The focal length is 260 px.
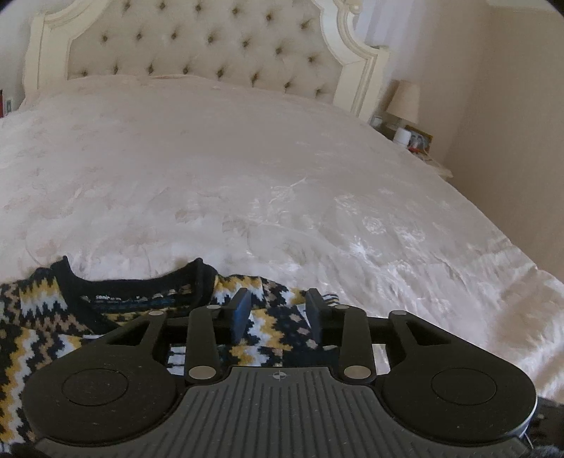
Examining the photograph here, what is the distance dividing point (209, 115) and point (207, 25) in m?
0.54

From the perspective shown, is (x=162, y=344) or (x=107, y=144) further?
(x=107, y=144)

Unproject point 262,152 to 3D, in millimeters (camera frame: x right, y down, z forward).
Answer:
(-45, -179, 545)

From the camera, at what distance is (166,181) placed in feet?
1.26

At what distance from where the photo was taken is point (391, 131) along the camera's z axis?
1246 millimetres

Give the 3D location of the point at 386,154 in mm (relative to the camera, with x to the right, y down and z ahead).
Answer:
(330, -259, 759)

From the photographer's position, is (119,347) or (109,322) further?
(109,322)

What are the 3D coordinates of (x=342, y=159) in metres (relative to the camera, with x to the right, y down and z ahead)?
(0.148, -0.191, 0.627)

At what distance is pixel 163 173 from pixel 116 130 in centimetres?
23.1

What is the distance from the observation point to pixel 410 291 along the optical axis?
336 mm

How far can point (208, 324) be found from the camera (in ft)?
0.28

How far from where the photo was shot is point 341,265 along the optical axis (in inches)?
13.54

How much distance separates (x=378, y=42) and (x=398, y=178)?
0.88 meters

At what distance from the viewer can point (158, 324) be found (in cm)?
8.2

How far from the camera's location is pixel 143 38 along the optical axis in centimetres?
70.2

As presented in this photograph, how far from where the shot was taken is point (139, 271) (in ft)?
0.83

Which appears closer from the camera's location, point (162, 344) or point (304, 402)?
point (304, 402)

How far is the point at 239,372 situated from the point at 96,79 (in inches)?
41.95

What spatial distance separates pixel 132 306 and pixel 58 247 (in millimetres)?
137

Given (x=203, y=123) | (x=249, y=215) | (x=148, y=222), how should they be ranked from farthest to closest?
1. (x=203, y=123)
2. (x=249, y=215)
3. (x=148, y=222)

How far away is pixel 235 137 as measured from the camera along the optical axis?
1.857ft

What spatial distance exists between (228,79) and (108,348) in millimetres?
1110

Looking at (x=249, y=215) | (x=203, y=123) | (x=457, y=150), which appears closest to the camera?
(x=249, y=215)
